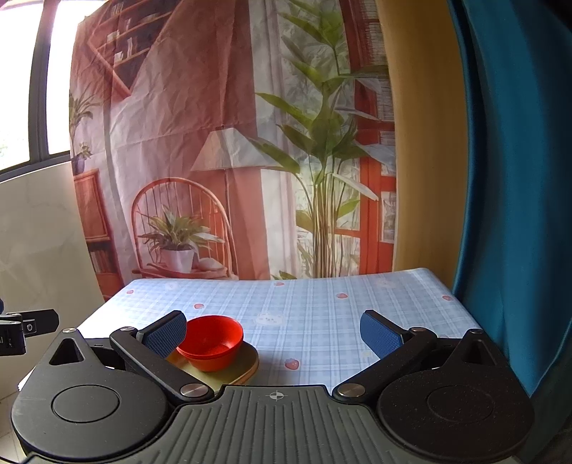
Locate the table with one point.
(321, 306)
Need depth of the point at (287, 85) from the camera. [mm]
667
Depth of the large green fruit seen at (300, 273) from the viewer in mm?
not in the image
